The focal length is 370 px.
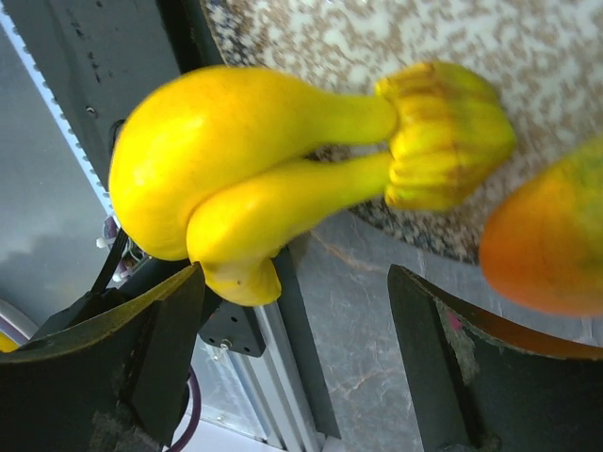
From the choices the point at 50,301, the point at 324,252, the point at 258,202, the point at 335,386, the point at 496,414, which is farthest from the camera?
the point at 50,301

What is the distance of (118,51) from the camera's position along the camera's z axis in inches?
8.15

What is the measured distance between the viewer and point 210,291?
0.845 ft

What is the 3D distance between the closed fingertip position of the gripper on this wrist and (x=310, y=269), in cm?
10.7

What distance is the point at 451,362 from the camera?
88 millimetres

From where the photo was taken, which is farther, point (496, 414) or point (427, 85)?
point (427, 85)

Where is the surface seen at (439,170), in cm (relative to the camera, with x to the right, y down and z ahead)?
(4.5, -1.8, 11.7)

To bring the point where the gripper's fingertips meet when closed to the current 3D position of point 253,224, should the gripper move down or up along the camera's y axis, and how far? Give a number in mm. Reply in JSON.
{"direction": "up", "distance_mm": 21}

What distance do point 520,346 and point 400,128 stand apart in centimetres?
7.6

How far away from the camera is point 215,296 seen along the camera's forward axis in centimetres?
26.5

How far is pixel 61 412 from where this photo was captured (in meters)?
0.061

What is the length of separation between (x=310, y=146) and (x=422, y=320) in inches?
2.52

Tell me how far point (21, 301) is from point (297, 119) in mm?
607

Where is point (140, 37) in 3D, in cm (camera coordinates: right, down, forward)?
(-8.6, -10.2, 19.7)

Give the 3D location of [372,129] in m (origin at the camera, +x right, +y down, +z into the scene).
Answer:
(0.024, -0.032, 0.122)

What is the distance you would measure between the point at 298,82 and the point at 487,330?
0.286 ft

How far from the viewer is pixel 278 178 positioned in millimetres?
121

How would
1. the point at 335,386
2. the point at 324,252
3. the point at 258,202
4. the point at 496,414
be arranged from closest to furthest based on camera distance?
1. the point at 496,414
2. the point at 258,202
3. the point at 324,252
4. the point at 335,386

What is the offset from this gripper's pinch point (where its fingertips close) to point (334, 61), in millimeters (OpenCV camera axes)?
(17, -91, 7)

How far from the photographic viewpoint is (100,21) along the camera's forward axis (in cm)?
20.0

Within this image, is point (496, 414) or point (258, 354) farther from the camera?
point (258, 354)

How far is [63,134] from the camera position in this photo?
27.0cm

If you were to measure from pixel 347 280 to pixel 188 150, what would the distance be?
16.2cm

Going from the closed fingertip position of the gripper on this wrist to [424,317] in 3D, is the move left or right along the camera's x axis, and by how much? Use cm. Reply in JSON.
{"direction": "right", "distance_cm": 3.8}

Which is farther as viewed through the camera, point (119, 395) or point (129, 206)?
point (129, 206)

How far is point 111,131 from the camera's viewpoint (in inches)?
9.60

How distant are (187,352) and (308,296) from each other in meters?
0.151
